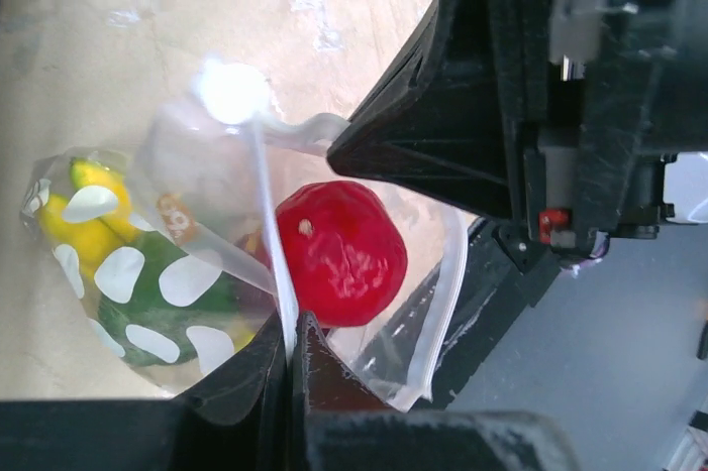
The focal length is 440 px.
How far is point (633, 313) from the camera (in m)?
0.60
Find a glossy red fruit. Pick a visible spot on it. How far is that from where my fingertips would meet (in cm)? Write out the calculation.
Where the fingertips would meet: at (296, 316), depth: about 14.8 cm
Glossy red fruit: at (342, 244), depth: about 18.5 cm
Ahead = object depth - fingertip depth = 18.5 - 14.8 = 3.7 cm
Right of the fingertips: about 1.8 cm
Down from the fingertips: about -2.4 cm
Total distance = sqrt(ahead^2 + right^2 + down^2) = sqrt(3.7^2 + 1.8^2 + (-2.4)^2) = 4.8 cm
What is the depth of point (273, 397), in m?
0.08
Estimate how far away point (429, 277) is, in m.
0.46
